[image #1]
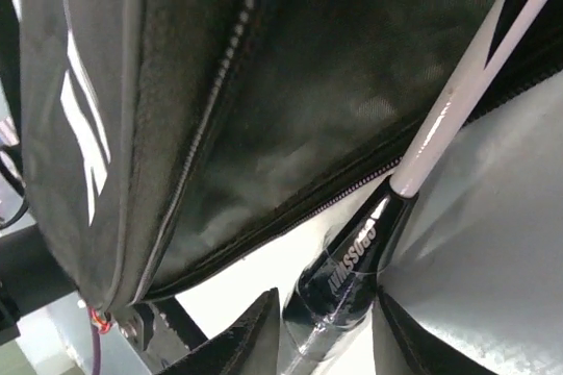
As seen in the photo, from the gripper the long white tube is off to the right.
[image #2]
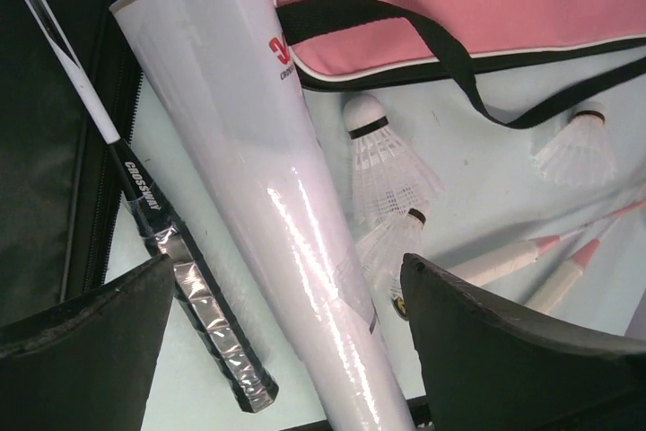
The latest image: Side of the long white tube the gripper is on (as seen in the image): right
